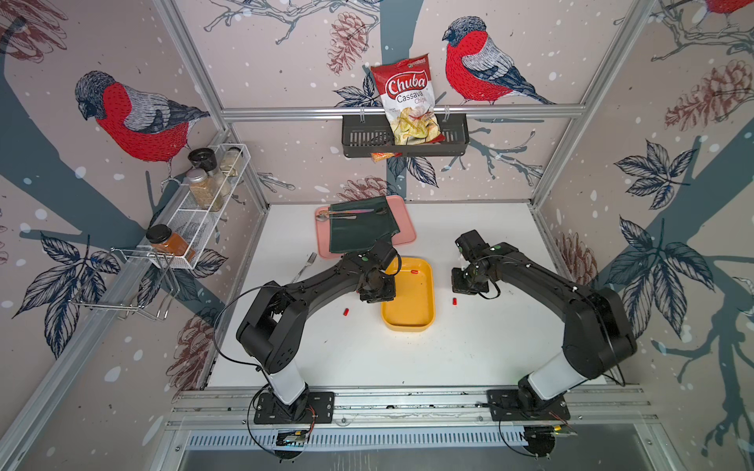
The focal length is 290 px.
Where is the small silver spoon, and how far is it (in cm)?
(321, 217), 116.0 cm
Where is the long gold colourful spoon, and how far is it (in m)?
(323, 211), 1.196 m
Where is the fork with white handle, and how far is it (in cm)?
(311, 260), 105.2 cm
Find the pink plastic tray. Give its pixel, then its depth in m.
(406, 234), 1.111 m
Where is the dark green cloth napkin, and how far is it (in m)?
(344, 233), 1.122 m
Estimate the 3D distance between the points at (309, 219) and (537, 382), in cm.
92.4
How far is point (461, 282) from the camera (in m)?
0.799
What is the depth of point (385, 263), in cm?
73.6
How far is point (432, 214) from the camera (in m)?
1.206
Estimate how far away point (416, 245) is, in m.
1.091
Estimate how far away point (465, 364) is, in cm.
82.3
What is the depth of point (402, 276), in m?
0.990
